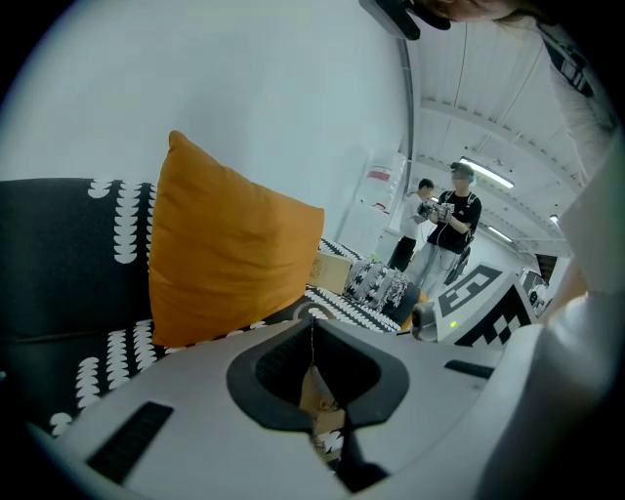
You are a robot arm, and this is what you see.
### the depth at the orange cushion at pixel column 229, row 248?
approximately 9 in

